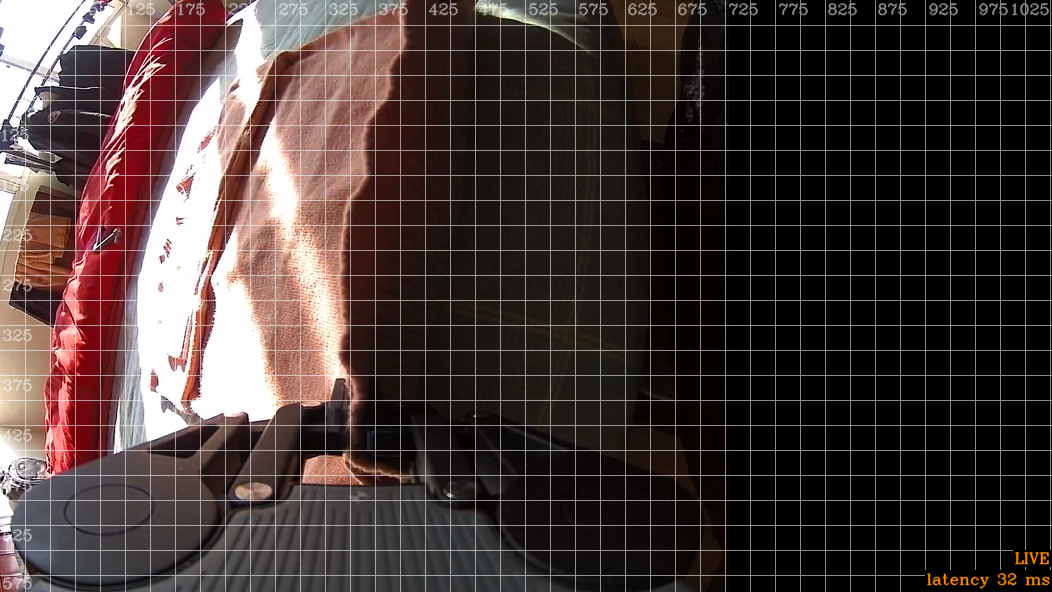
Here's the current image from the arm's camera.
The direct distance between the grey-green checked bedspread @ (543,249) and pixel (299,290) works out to 18.3 centimetres.
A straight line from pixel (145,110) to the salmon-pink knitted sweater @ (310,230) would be 72.0 centimetres long.
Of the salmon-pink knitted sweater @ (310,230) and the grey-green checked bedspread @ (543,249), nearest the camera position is the grey-green checked bedspread.
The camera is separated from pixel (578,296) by 16.2 centimetres.
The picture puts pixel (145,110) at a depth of 64.9 centimetres.
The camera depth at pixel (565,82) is 18.1 centimetres.
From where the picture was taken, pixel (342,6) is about 37.3 centimetres away.
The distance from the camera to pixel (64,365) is 63.3 centimetres.
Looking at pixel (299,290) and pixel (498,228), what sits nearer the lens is pixel (498,228).
